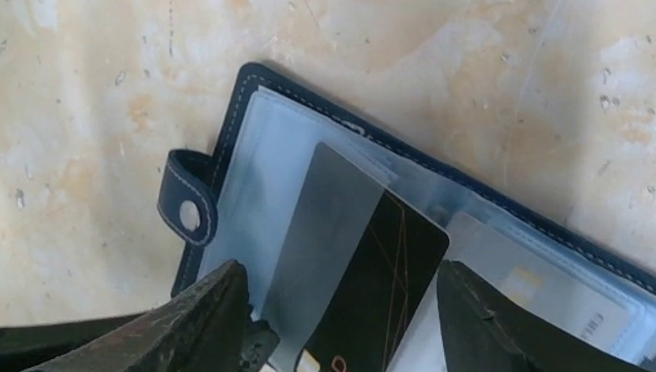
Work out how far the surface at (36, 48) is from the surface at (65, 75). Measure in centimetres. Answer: Approx. 1.7 centimetres
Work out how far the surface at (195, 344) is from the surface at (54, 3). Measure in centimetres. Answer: Approx. 17.2 centimetres
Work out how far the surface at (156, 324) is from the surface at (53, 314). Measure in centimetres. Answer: Approx. 19.7 centimetres
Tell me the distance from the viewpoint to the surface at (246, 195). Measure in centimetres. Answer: Approx. 19.0 centimetres
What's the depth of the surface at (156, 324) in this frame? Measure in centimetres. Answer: Approx. 9.9 centimetres
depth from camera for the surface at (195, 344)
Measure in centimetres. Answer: Approx. 9.9 centimetres
